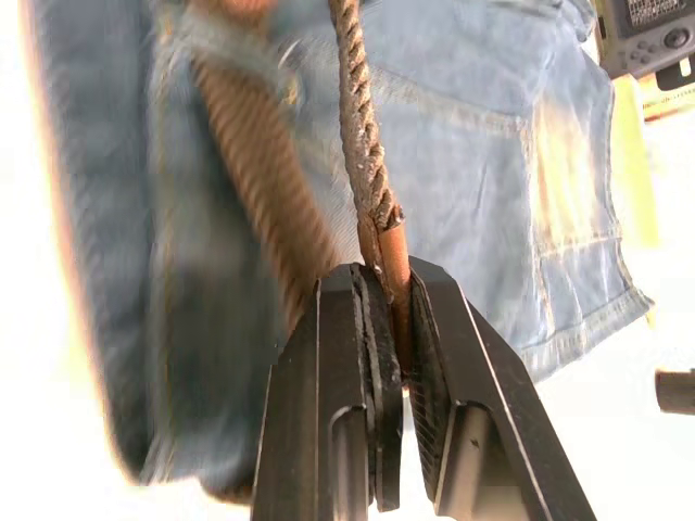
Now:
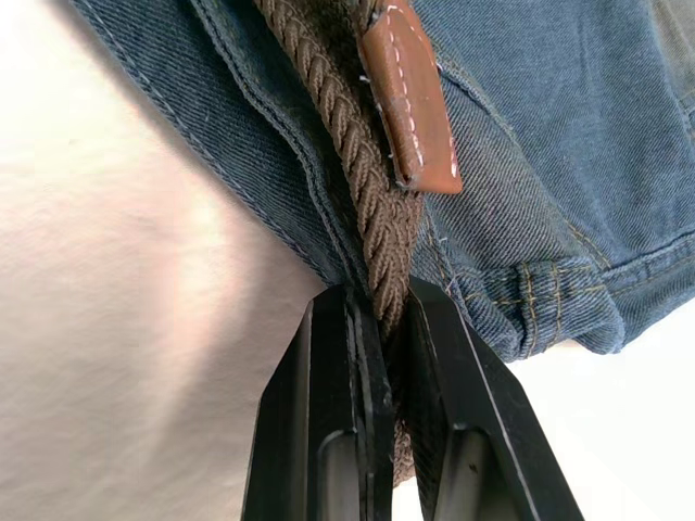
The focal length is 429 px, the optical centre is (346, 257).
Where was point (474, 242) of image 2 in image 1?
hidden
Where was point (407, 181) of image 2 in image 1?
moved
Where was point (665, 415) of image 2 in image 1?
out of view
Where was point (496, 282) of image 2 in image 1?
hidden
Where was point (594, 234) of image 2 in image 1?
hidden
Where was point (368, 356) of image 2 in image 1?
on the gripper
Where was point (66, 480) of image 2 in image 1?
out of view
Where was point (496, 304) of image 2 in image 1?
hidden
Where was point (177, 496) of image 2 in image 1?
out of view
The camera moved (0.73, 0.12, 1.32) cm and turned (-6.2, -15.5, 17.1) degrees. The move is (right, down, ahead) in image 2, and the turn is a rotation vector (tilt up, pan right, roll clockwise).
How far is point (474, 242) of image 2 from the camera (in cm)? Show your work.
Match in image 1: hidden, so can't triangulate
Estimated depth: about 11.3 cm
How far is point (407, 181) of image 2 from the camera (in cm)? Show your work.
Match in image 1: it moved, so can't triangulate
Estimated depth: about 7.6 cm
